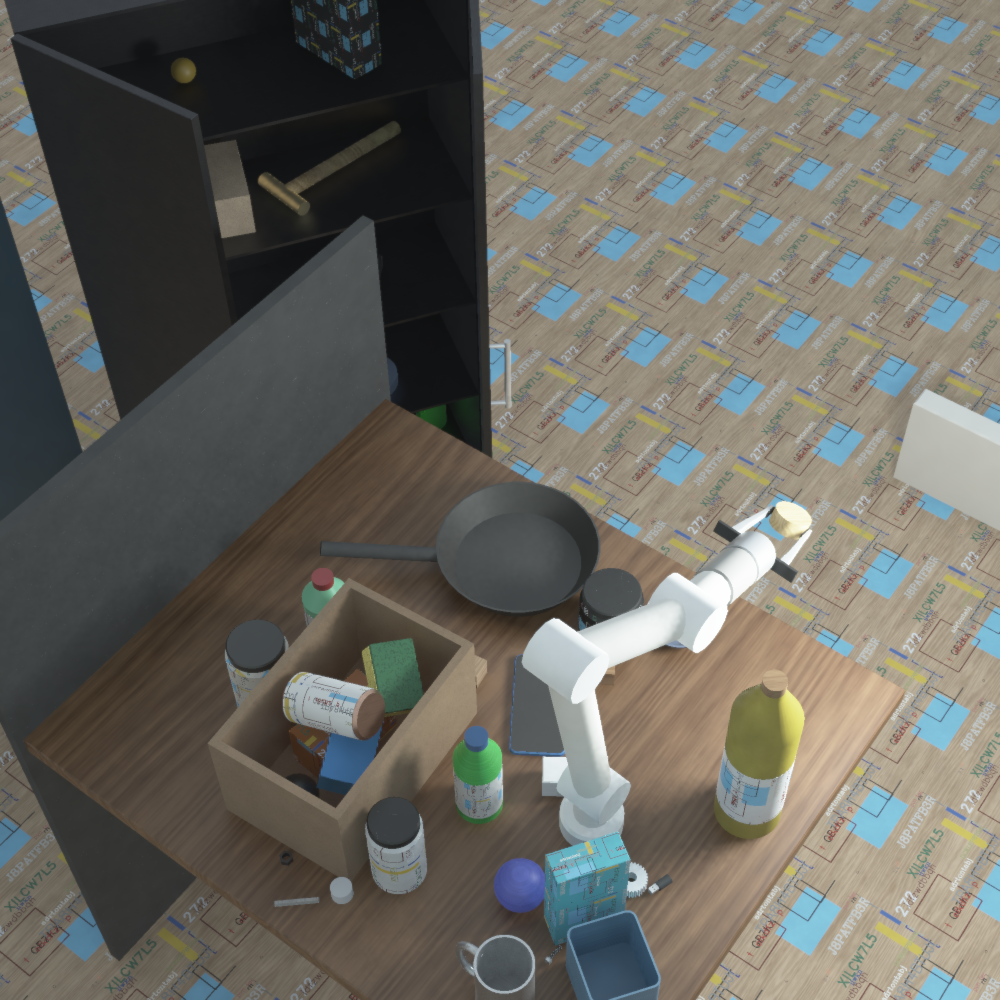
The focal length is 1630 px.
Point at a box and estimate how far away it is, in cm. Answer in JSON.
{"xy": [585, 883], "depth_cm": 192.1}
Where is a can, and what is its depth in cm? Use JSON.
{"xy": [333, 705], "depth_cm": 204.1}
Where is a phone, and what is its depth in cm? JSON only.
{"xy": [533, 716], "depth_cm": 223.1}
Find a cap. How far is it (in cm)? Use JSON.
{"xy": [341, 890], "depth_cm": 206.0}
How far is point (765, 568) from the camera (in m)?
1.977
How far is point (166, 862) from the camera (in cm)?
274.9
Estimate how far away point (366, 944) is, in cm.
203.5
